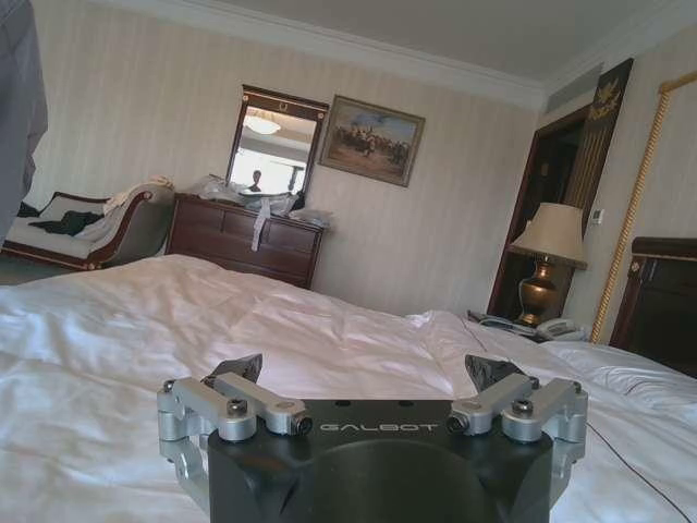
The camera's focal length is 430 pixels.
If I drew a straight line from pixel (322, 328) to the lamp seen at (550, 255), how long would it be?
5.4ft
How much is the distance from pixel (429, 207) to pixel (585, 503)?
11.2ft
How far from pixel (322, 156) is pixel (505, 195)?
5.5ft
